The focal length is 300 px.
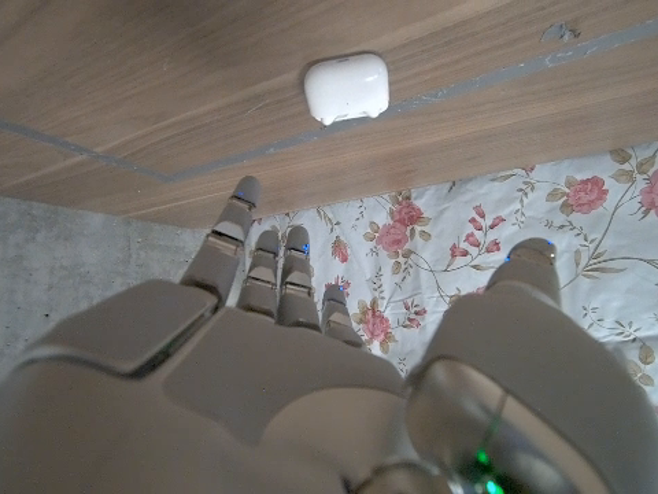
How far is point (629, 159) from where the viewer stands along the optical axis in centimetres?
40.9

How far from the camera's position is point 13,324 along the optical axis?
1.373 ft

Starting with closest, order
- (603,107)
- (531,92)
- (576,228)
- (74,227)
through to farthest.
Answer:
(531,92) → (603,107) → (576,228) → (74,227)

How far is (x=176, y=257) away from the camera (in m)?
0.66

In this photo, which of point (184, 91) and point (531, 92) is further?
point (531, 92)

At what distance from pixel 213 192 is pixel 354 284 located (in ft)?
0.97

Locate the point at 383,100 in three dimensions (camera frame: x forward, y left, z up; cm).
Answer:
(22.6, -4.0, 9.9)

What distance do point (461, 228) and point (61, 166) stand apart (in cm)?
54.6

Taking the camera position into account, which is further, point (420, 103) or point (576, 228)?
point (576, 228)

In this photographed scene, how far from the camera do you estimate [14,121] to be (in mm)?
263

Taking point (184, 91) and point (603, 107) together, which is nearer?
point (184, 91)

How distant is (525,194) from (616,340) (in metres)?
0.23

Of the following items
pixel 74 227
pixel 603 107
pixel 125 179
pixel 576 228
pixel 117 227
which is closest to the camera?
pixel 603 107

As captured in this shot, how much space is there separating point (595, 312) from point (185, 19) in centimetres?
56.5

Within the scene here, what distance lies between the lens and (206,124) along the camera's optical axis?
285mm

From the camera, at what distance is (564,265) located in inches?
17.42

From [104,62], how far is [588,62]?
1.137 ft

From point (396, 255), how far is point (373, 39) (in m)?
0.40

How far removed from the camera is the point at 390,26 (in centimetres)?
19.1

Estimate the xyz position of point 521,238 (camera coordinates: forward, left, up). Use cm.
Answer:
(46.9, -30.2, 1.2)

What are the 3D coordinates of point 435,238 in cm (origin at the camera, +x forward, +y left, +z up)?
(52.7, -18.6, 1.4)

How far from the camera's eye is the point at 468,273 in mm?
501

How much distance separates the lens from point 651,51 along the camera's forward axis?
0.23m
